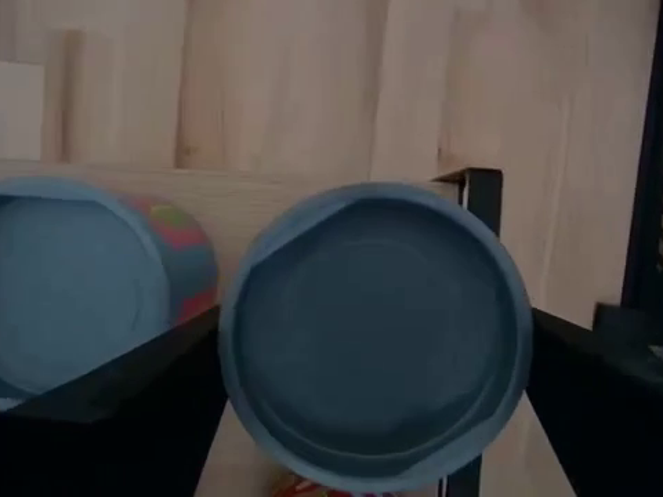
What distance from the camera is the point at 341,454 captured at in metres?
0.10

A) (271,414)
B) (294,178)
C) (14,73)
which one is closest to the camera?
(271,414)

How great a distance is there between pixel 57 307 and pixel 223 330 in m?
0.06

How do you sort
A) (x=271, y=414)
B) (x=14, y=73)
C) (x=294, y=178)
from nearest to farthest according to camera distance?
(x=271, y=414) → (x=294, y=178) → (x=14, y=73)

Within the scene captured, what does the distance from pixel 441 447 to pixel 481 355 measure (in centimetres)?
2.3

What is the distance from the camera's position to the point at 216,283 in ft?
0.56

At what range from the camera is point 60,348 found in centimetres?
12.1

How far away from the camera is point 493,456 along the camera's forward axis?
339mm

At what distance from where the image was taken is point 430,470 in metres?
0.10

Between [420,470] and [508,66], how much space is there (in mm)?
309

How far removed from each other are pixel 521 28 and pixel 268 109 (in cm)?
19.2

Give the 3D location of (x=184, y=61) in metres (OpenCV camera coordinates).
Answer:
(-0.102, -0.130, 0.313)

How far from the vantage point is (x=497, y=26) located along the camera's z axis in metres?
0.32

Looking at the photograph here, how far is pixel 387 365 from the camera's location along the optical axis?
4.09 inches

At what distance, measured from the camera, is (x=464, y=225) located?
0.10 meters

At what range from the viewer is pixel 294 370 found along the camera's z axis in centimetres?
10.3

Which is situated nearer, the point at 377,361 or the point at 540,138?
the point at 377,361

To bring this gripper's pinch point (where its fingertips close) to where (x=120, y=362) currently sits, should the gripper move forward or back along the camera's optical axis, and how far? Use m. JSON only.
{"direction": "back", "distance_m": 0.036}

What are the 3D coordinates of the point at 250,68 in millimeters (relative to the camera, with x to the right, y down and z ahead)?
(-56, -126, 314)

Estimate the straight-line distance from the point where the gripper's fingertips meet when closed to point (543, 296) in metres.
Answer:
0.27

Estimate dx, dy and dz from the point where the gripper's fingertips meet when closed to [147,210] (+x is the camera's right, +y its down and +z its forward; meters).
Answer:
(-0.068, -0.031, 0.026)

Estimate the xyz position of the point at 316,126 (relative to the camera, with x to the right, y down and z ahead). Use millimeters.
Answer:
(-10, -87, 318)

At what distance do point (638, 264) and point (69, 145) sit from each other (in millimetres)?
426

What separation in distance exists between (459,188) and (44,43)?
30.5 cm

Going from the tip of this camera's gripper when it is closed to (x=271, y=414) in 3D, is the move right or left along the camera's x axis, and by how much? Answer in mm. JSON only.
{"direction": "left", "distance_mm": 26}

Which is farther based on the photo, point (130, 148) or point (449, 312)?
point (130, 148)

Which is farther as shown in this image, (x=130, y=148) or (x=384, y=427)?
(x=130, y=148)
